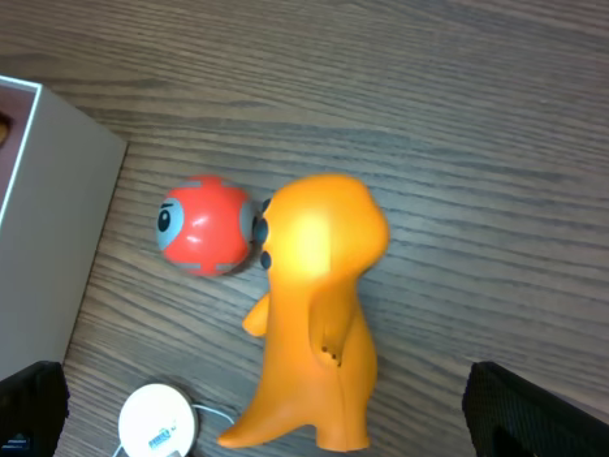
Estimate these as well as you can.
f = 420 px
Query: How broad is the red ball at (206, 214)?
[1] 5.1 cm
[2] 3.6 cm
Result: [1] 5.1 cm
